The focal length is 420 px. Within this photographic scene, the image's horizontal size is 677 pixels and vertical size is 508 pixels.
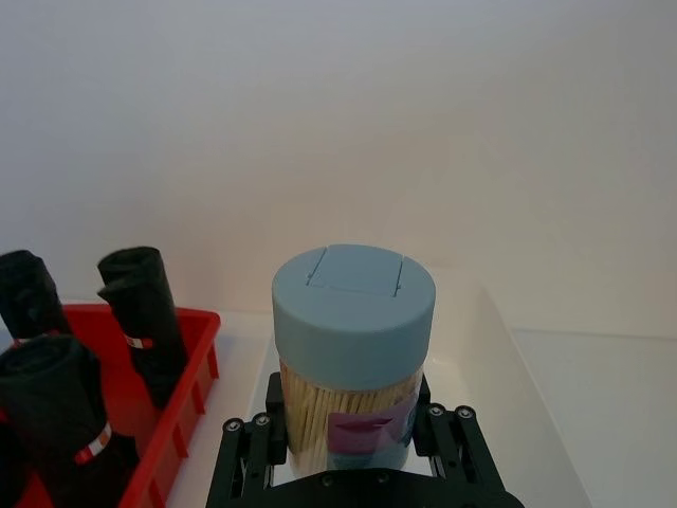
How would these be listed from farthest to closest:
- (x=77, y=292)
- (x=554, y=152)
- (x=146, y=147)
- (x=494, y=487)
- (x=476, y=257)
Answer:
(x=77, y=292), (x=476, y=257), (x=146, y=147), (x=554, y=152), (x=494, y=487)

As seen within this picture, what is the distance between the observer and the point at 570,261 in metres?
0.470

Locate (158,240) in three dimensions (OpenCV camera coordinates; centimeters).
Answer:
(-21.6, -1.7, 50.1)

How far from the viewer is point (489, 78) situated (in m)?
0.382

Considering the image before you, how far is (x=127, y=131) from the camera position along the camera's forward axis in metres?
0.436

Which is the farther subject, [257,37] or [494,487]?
[257,37]

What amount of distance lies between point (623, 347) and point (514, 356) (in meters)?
0.271

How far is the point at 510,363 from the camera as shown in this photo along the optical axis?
1.083 feet

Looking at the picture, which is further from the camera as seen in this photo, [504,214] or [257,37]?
[504,214]

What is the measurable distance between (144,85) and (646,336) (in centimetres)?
64.4

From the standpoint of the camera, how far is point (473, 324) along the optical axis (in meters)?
0.415

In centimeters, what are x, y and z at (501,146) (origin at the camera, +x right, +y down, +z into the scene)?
(16.4, -10.7, 41.1)

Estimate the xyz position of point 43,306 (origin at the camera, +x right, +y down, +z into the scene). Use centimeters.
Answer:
(-24.2, 4.3, 34.1)

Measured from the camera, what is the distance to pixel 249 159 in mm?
440

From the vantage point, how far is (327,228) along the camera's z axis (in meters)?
0.474

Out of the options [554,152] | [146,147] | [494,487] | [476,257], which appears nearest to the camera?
[494,487]

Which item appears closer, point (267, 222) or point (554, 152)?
point (554, 152)

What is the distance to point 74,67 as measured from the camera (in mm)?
408

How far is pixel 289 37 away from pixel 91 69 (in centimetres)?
20.1

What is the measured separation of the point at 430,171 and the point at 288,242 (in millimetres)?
178

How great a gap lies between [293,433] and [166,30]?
0.394m

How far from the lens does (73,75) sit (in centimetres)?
41.2

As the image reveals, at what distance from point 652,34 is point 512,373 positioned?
313mm
